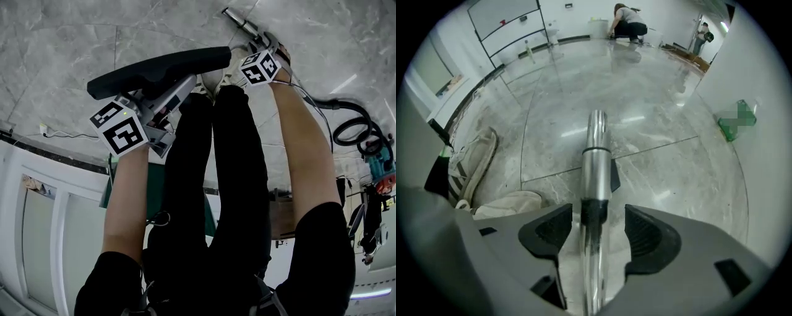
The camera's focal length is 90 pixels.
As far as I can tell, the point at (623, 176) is 13.4 centimeters from the camera.
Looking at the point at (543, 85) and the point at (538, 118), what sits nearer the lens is the point at (538, 118).
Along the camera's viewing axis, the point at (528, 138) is 16.7 centimeters out.
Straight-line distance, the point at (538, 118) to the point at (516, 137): 6.6 centimeters.
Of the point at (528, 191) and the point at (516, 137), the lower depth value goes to the point at (528, 191).
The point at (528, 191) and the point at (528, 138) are 10.8 centimeters apart.
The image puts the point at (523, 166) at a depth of 14.6 centimeters.
